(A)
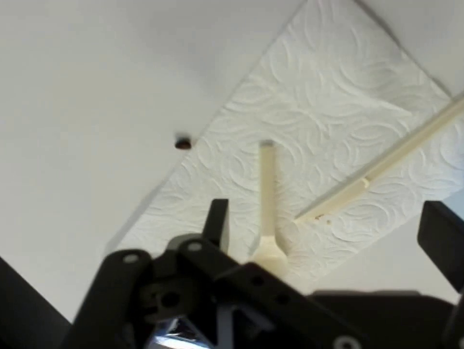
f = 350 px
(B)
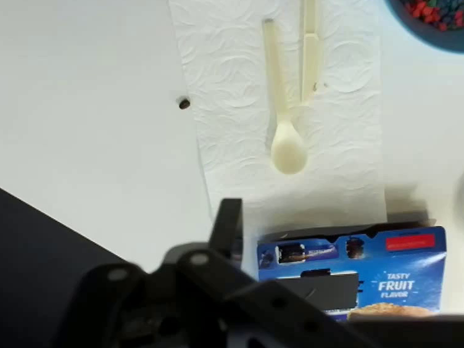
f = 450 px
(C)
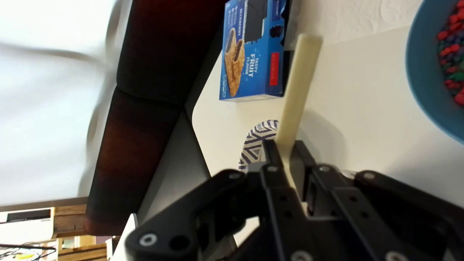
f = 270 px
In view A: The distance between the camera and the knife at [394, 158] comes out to 9.5 inches.
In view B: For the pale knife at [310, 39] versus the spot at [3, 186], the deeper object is the spot at [3, 186].
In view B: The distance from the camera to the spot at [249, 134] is 17.4 inches.
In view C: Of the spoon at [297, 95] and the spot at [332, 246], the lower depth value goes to the spot at [332, 246].
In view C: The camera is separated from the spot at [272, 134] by 17.2 inches.
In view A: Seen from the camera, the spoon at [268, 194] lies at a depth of 10.4 inches.
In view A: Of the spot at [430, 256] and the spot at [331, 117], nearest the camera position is the spot at [430, 256].
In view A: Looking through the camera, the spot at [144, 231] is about 11.4 inches away.
